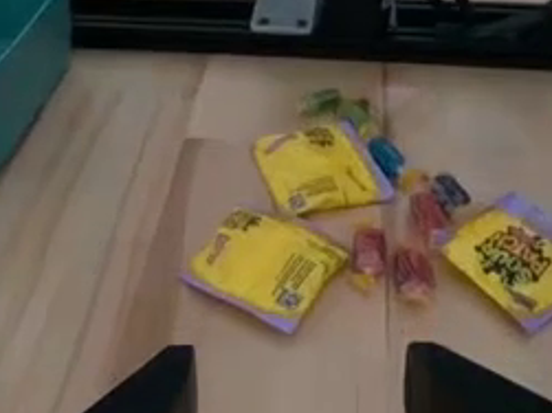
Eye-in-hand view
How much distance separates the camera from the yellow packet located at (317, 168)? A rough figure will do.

It's 466 millimeters away.

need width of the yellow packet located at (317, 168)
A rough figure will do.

Looks like 71 millimeters.

